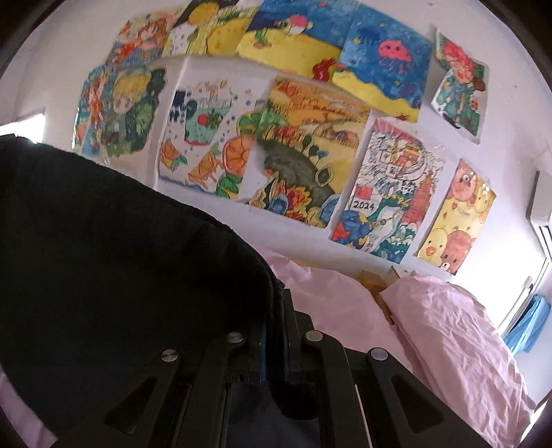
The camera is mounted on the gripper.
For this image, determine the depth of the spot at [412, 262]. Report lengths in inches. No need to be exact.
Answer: About 23 inches.
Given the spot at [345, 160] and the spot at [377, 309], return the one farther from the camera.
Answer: The farther one is the spot at [345, 160].
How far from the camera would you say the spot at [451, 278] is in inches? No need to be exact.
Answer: I'd say 23 inches.
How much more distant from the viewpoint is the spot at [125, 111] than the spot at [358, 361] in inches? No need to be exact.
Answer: Roughly 16 inches farther from the camera.
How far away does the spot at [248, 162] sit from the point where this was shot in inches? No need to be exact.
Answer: Close to 20 inches.
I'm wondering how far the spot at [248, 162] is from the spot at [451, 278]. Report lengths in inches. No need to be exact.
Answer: Best guess: 33 inches.
